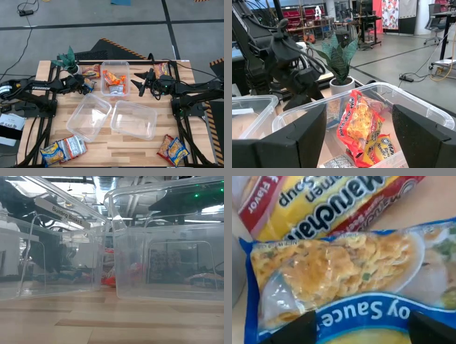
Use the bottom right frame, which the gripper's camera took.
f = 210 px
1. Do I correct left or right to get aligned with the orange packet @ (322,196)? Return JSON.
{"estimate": "left"}
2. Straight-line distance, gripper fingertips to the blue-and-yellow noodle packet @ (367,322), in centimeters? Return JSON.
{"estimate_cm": 0.4}
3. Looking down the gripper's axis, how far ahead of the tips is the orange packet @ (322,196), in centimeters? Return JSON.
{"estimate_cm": 6.1}
